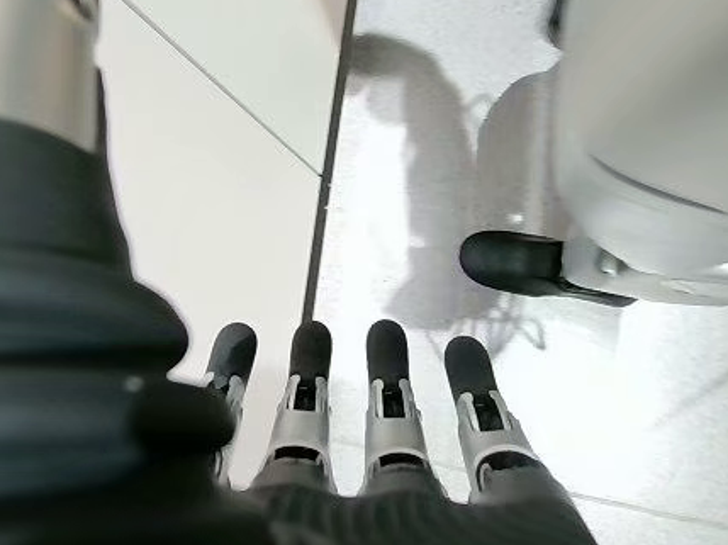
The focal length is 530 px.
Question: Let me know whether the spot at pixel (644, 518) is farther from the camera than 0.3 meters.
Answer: yes

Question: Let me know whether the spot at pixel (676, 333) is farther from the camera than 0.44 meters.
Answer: yes

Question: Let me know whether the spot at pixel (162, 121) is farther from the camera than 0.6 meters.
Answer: no

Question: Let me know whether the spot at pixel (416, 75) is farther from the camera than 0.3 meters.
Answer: yes

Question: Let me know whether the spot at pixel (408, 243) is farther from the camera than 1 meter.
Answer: no

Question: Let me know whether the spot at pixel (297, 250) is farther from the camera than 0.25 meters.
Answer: yes

